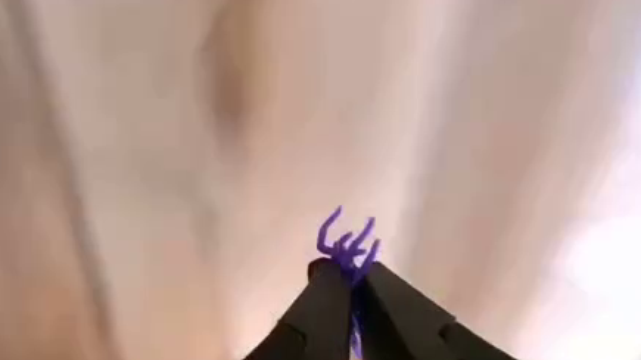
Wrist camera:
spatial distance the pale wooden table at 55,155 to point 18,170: 1.0 cm
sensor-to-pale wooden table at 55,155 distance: 11.4 cm
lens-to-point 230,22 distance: 10.4 cm
